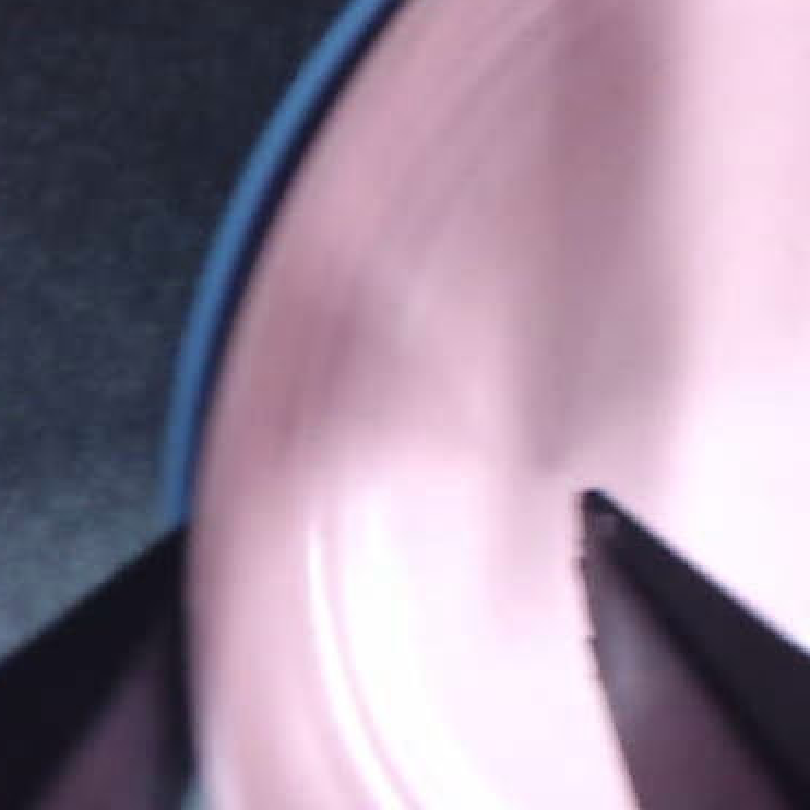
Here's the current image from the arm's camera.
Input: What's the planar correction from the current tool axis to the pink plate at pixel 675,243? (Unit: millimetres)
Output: The alignment correction needed for the pink plate at pixel 675,243 in the gripper frame is 32 millimetres right and 33 millimetres up.
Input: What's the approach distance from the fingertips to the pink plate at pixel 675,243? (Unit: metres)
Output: Looks like 0.011 metres.
